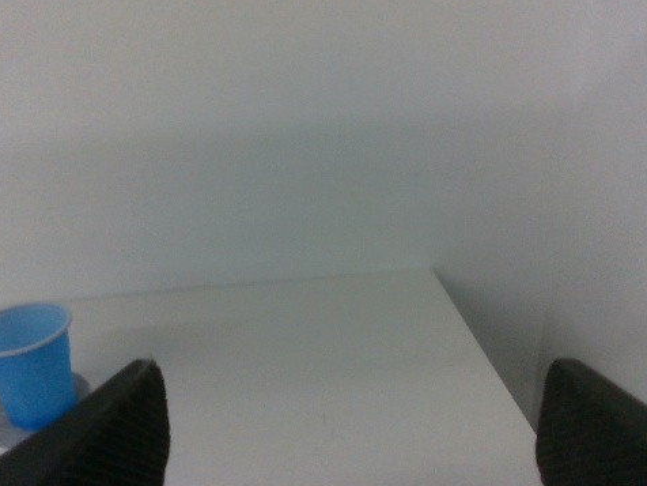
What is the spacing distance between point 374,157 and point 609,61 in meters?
0.23

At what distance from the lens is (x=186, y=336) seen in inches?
22.78

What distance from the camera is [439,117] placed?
623 mm

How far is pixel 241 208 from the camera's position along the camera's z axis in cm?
63.4

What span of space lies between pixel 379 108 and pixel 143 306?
315 mm

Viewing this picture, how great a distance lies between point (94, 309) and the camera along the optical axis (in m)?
0.63

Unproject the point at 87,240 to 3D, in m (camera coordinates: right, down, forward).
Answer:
(-0.241, -0.003, 0.625)

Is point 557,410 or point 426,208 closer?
point 557,410

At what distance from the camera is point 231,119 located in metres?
0.59

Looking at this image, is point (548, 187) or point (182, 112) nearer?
point (182, 112)

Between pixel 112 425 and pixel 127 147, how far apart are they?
0.54 meters

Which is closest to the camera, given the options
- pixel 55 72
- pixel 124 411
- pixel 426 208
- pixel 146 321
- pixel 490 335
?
pixel 124 411

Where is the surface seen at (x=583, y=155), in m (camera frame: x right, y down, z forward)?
(0.265, -0.089, 0.634)

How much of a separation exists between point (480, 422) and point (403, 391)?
0.07m

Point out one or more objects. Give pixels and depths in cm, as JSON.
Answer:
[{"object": "cup", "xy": [23, 364], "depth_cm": 42.3}]

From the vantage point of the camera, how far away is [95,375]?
52.7 cm

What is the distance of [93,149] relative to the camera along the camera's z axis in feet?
1.93

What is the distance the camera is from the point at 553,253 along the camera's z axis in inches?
27.91
